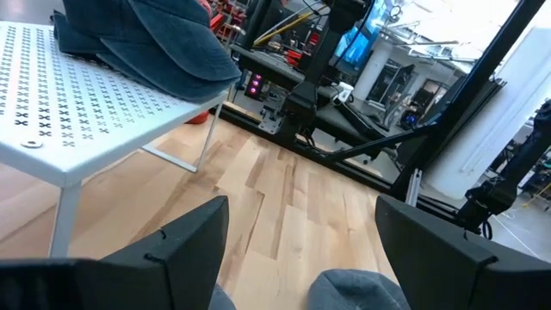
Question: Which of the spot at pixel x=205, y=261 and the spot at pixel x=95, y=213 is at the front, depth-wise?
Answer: spot at pixel x=205, y=261

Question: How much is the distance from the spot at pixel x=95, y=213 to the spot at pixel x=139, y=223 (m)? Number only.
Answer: 0.048

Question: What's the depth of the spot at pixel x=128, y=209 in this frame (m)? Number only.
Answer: 0.330

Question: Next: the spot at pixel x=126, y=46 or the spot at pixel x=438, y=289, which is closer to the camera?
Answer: spot at pixel x=438, y=289

